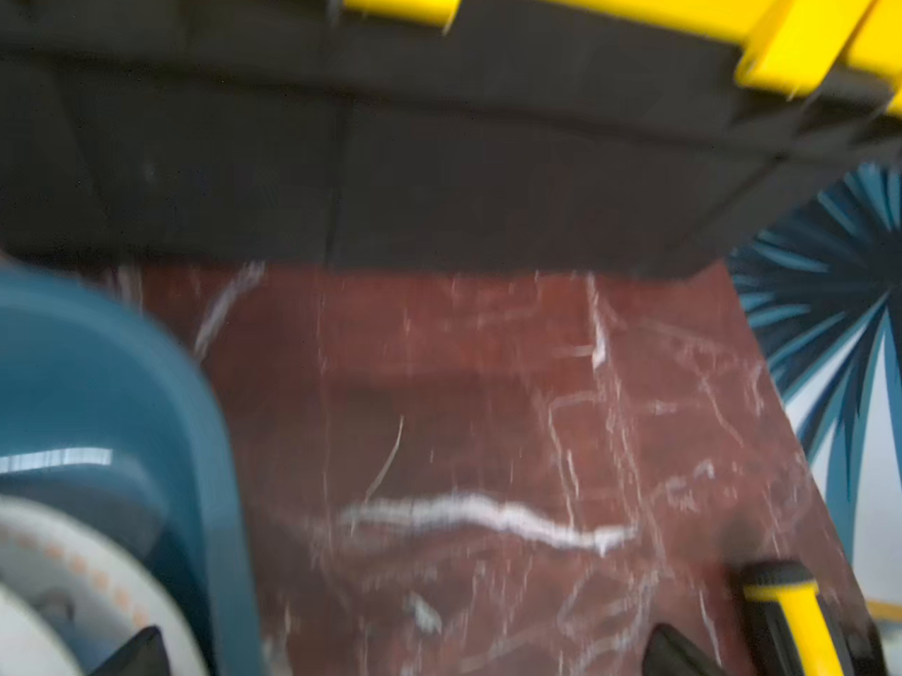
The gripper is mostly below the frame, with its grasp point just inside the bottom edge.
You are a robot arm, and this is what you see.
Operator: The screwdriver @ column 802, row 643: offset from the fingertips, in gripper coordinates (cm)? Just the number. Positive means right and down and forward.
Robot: (15.5, 8.2, 6.2)
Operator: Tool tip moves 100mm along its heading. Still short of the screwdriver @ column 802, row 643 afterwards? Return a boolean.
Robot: false
